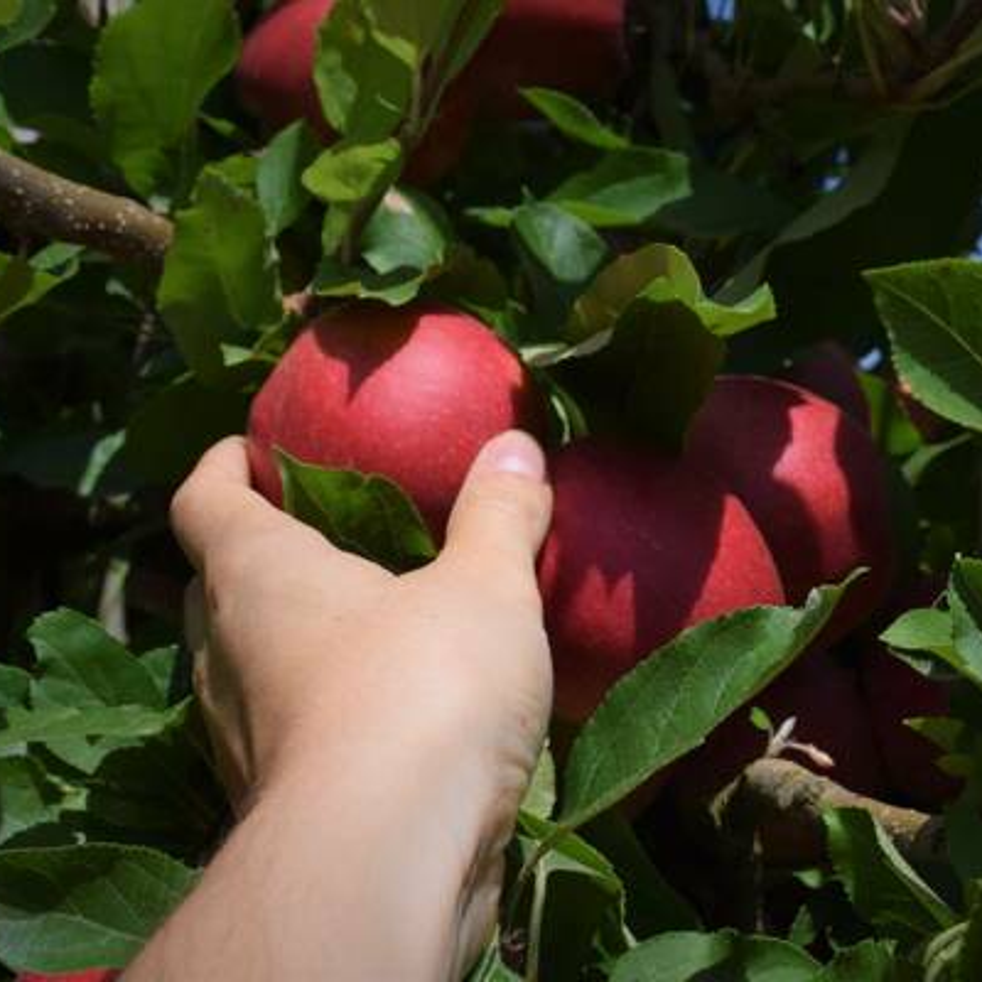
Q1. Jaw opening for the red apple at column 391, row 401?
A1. 78 millimetres

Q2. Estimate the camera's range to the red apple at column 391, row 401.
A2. 764 millimetres

